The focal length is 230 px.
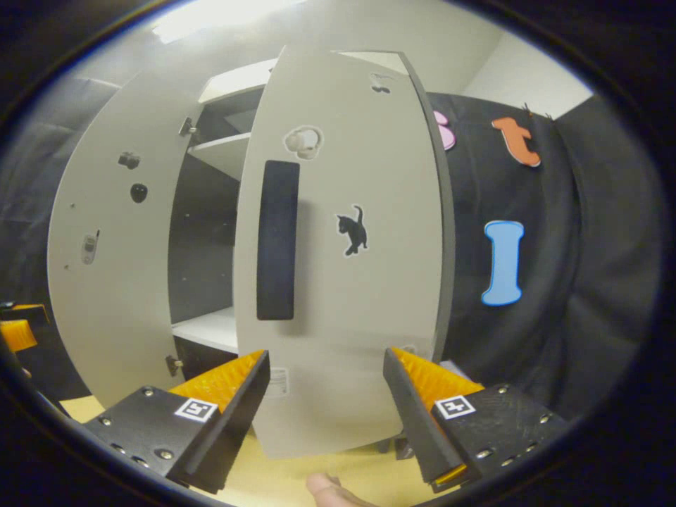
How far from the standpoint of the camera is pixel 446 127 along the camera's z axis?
0.672 metres

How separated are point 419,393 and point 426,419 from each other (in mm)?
22

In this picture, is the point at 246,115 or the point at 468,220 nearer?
the point at 246,115

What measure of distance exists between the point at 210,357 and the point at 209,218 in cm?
42.2

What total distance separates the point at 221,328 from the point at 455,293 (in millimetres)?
697

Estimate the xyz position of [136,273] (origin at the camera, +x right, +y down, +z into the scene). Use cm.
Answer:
(-34.7, 3.7, 27.4)

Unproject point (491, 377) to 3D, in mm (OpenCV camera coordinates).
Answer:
(623, 552, 616)

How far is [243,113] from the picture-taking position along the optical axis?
0.458 meters

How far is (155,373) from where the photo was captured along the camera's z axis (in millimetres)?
273

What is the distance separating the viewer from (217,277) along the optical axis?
560 mm

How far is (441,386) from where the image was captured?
0.088 meters

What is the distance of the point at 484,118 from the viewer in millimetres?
628

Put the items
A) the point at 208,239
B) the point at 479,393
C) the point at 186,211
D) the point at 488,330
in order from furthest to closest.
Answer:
the point at 488,330, the point at 208,239, the point at 186,211, the point at 479,393

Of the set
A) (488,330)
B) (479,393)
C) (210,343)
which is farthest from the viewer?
(488,330)

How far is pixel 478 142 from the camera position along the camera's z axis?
642 millimetres

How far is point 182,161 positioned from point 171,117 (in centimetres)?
12.4

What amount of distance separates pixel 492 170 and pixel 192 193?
0.942 metres

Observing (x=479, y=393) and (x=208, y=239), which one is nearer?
(x=479, y=393)

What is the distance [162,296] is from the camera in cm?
33.8

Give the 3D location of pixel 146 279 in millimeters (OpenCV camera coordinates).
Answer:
(-346, 51, 298)

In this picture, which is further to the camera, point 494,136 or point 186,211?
point 494,136

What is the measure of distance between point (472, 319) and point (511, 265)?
0.828 ft

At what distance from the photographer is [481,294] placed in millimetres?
647
